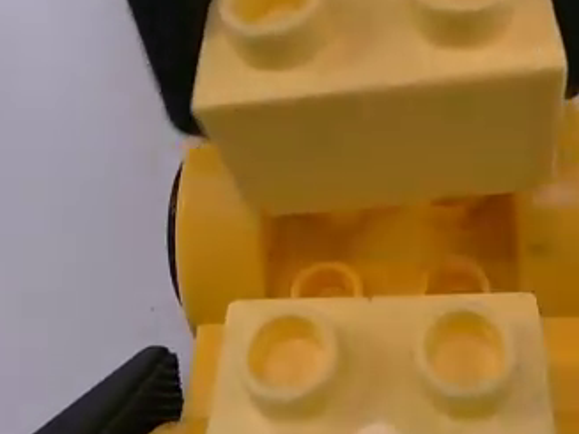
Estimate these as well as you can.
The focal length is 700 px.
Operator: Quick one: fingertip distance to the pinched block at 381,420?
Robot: 35 millimeters
